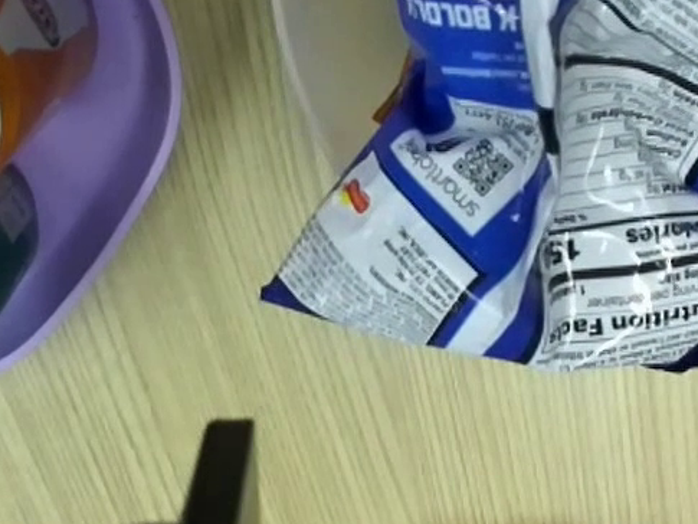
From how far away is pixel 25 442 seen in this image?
1.336 feet

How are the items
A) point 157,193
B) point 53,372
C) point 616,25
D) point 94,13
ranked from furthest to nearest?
point 53,372, point 157,193, point 94,13, point 616,25

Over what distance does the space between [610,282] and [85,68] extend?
0.578ft

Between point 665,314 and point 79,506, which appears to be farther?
point 79,506

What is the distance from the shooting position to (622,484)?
1.342 feet

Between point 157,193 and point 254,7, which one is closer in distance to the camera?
point 254,7

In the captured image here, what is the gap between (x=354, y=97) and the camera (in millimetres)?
295

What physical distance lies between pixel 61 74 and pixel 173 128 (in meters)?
0.042

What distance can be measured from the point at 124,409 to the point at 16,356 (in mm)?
57

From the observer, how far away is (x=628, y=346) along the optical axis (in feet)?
0.805

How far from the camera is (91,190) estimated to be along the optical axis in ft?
1.185

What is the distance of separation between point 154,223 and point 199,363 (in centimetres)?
5.7

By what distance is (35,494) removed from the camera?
41.6 centimetres

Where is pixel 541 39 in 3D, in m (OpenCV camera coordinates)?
(0.039, -0.045, 0.218)

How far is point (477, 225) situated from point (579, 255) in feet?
0.080

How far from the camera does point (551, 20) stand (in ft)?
0.717

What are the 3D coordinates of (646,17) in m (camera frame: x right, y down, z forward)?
(0.061, -0.050, 0.221)

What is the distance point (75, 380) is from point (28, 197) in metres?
0.078

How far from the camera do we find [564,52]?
227 mm

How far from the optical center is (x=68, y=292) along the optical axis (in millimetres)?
347

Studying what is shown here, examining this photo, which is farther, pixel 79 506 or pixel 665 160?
pixel 79 506

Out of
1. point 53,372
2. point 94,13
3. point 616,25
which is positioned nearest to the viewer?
point 616,25

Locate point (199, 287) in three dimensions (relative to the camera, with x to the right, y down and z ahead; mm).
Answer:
(-54, 9, 380)
